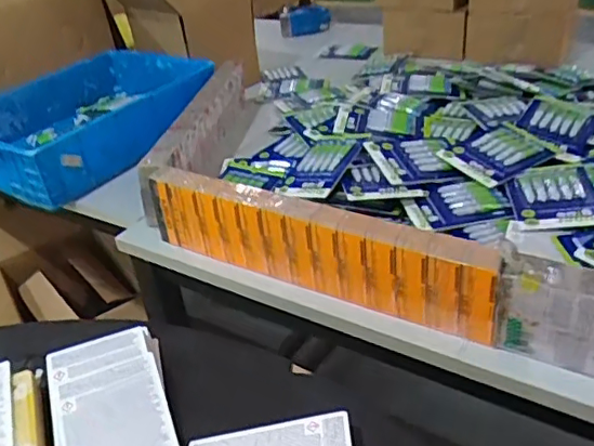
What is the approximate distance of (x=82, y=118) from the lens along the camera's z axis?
1.390 meters

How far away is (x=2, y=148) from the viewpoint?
1.042 metres

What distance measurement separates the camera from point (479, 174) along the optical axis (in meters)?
0.948

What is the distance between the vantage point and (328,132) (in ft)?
3.673

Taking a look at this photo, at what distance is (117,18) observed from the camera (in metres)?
1.543

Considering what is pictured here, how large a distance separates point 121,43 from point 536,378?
125.9 cm

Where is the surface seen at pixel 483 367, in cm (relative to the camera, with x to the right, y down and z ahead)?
(21.0, 16.3, 69.9)

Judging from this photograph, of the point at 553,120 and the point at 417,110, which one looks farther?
the point at 417,110

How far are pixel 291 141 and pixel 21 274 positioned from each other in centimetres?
93.7

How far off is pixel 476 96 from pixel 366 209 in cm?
42.9

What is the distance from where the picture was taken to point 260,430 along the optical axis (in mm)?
616

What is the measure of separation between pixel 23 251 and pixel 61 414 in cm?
111.8

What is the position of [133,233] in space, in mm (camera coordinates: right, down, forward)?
(-276, 17, 1011)

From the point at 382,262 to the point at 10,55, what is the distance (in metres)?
1.233

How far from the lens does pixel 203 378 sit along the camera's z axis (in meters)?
0.708

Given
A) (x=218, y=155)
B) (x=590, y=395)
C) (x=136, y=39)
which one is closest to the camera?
(x=590, y=395)

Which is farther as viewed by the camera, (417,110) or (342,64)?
(342,64)

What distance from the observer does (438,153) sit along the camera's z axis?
1003 millimetres

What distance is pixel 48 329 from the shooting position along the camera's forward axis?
81.9 centimetres

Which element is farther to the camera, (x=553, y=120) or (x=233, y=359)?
(x=553, y=120)

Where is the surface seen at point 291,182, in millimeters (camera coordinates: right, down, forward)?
(-9, -69, 1028)

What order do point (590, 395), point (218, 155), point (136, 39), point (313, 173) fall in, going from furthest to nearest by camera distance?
point (136, 39) → point (218, 155) → point (313, 173) → point (590, 395)

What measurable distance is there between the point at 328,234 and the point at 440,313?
0.164m
